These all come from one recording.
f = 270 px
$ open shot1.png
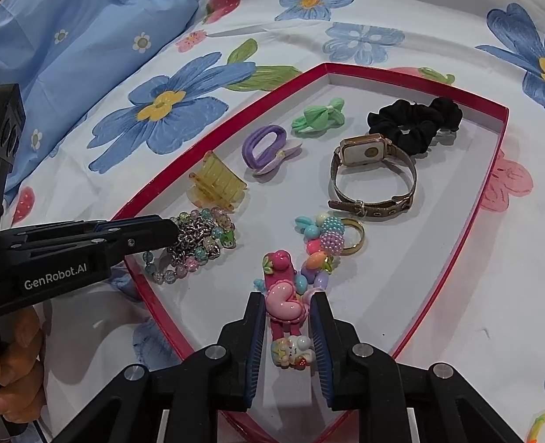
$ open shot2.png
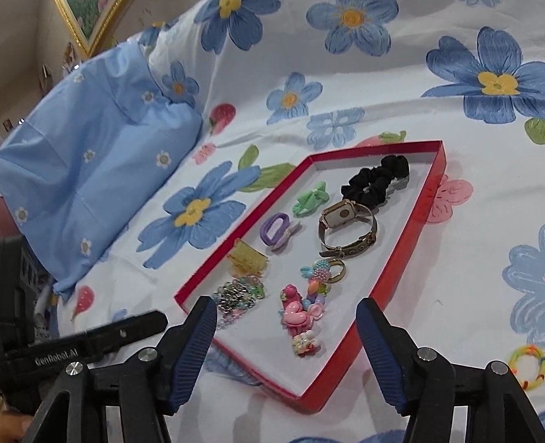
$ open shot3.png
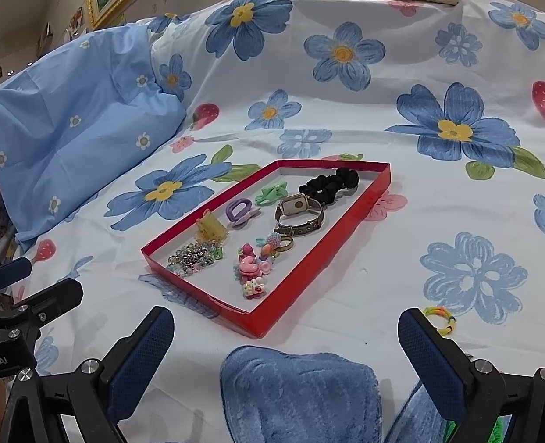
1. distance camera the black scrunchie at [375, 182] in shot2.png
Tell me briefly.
The camera is 266 millimetres from the black scrunchie at [375, 182] in shot2.png.
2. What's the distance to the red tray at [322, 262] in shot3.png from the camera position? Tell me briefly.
Around 242 millimetres.
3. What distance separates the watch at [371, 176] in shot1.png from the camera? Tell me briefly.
It's roughly 180 millimetres from the lens.
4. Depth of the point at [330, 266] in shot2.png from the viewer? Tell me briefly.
The camera is 230 millimetres from the point at [330, 266] in shot2.png.
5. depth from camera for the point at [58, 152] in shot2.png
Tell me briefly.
Looks like 617 millimetres.
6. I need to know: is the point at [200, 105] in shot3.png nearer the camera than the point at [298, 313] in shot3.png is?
no
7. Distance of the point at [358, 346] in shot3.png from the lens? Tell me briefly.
About 164 millimetres from the camera.
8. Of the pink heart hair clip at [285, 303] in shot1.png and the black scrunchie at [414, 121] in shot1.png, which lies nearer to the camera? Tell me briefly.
The pink heart hair clip is nearer the lens.
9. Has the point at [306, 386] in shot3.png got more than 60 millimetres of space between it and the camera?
yes
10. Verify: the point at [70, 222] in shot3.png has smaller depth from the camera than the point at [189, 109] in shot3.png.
yes
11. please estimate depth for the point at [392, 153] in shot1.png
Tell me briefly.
About 174 millimetres.
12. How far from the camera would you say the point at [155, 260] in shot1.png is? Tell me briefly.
The point at [155, 260] in shot1.png sits about 185 millimetres away.
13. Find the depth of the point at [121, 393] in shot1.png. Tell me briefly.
The point at [121, 393] in shot1.png sits about 54 millimetres away.
